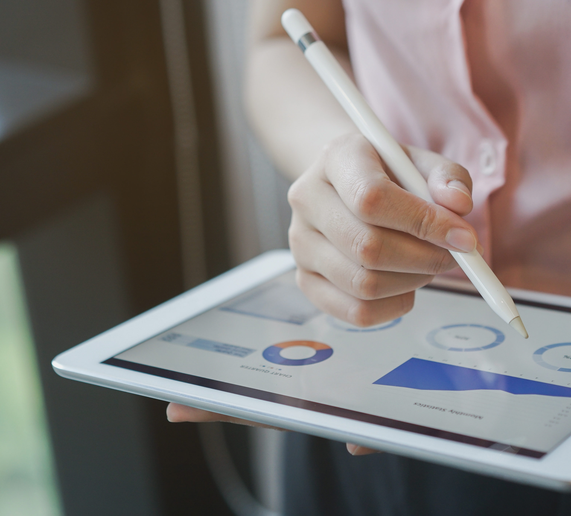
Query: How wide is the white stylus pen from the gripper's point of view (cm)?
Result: 0.8
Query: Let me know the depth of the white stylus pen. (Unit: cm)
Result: 39.8
